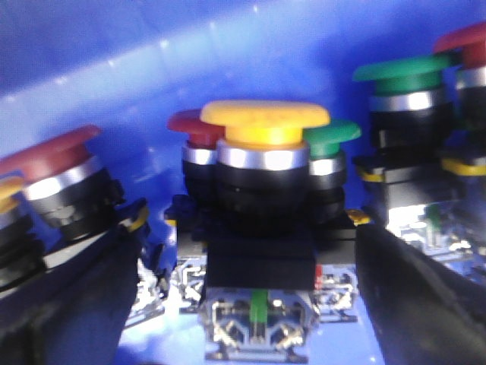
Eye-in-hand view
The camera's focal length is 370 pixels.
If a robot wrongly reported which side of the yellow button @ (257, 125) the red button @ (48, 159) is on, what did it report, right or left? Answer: right
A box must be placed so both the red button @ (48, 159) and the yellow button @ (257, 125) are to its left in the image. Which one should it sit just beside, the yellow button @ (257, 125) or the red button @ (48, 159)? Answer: the yellow button
